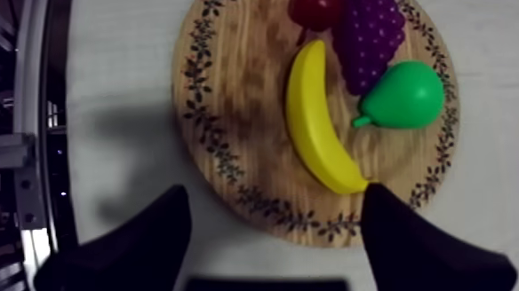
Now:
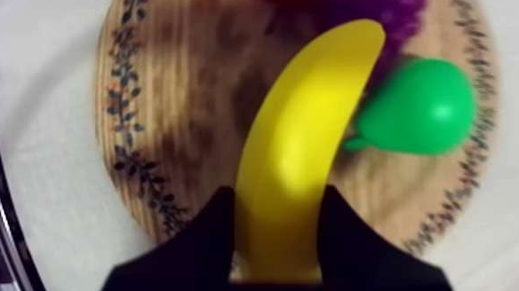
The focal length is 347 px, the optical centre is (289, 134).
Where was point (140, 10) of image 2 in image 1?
[216, 10]
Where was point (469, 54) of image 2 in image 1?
[436, 69]
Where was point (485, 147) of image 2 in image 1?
[452, 136]
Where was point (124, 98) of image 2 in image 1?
[199, 67]
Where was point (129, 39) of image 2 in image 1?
[206, 27]
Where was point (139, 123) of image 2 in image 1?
[208, 86]
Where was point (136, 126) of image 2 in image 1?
[205, 88]
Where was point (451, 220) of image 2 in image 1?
[432, 190]
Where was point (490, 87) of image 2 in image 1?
[451, 93]
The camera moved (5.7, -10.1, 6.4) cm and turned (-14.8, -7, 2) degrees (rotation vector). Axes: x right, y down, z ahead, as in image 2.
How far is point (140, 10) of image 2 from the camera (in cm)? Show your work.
In image 1: (216, 10)
Lens distortion: too large to triangulate
Depth ~ 19.5 cm
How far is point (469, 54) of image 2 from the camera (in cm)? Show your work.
In image 1: (436, 69)
Lens distortion: too large to triangulate
Depth ~ 24.0 cm
